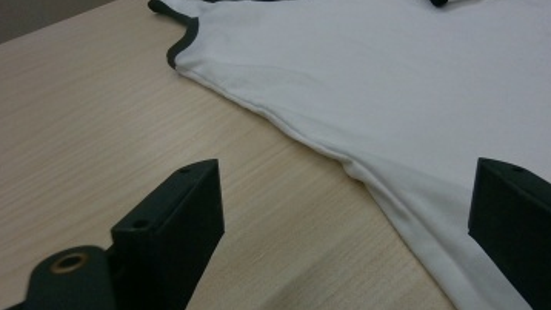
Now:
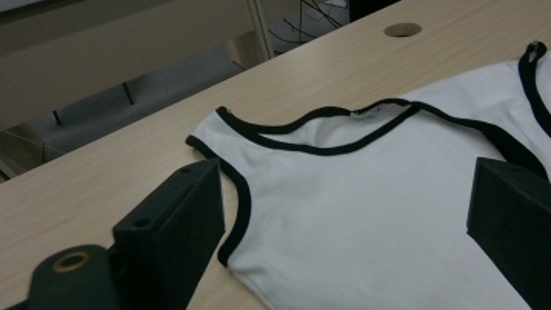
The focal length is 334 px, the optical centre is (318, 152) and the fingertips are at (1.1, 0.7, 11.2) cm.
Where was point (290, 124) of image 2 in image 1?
out of view
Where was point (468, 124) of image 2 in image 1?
out of view
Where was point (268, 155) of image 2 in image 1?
[220, 3]
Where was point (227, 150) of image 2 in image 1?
[184, 8]
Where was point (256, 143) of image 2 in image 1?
[210, 0]
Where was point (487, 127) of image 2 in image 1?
out of view
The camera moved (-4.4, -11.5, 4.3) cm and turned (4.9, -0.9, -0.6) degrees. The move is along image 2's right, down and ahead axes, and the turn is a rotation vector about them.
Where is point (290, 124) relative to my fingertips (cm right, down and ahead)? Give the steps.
Same point in image 1: out of view, so can't triangulate
Depth ≈ 30.7 cm
Right of the camera = (x - centre x) * depth / focal length = (290 - 318) * 30.7 / 334 = -2.6 cm
Down from the camera = (y - centre y) * depth / focal length = (124 - 152) * 30.7 / 334 = -2.6 cm
From the fingertips = (right, down, depth) - fingertips = (-2.6, -2.6, 30.7) - (1.1, 0.7, 11.2) = (-3.7, -3.3, 19.5) cm
Between the fingers? no
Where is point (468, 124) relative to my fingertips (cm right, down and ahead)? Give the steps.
Same point in image 1: out of view, so can't triangulate
Depth ≈ 26.6 cm
Right of the camera = (x - centre x) * depth / focal length = (468 - 318) * 26.6 / 334 = 11.9 cm
Down from the camera = (y - centre y) * depth / focal length = (124 - 152) * 26.6 / 334 = -2.2 cm
From the fingertips = (right, down, depth) - fingertips = (11.9, -2.2, 26.6) - (1.1, 0.7, 11.2) = (10.8, -2.9, 15.4) cm
Between the fingers? no
